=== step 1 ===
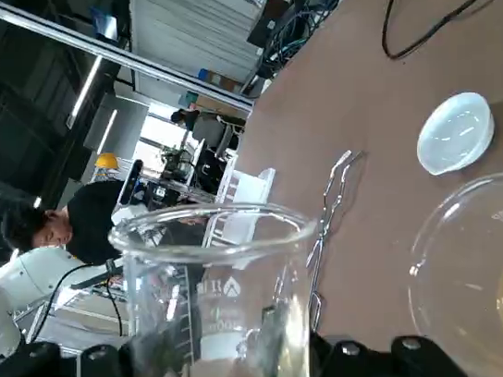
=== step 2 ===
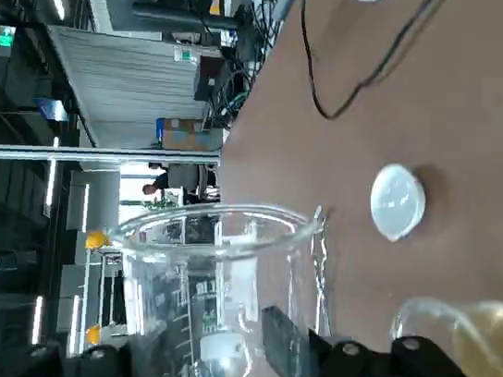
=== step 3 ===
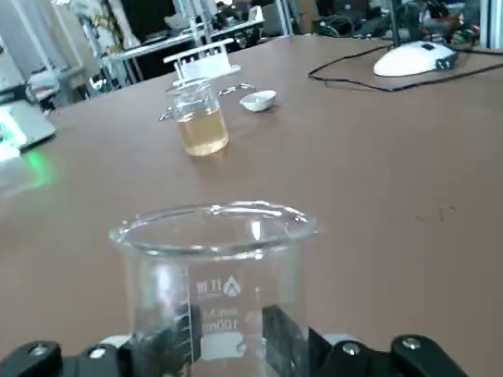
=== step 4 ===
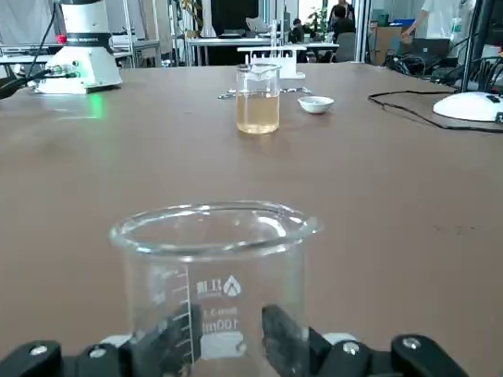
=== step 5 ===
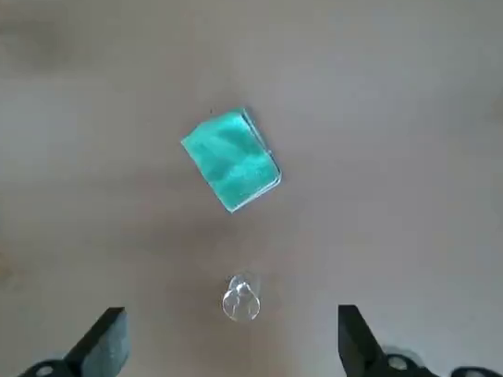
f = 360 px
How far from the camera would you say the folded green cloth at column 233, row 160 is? 23.1 inches.
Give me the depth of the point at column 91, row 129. 23.9 inches.
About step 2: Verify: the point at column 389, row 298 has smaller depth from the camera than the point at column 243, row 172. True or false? True.
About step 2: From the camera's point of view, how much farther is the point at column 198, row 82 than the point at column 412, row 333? 38.8 inches.
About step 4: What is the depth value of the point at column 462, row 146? 19.5 inches.
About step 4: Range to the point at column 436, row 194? 13.9 inches.
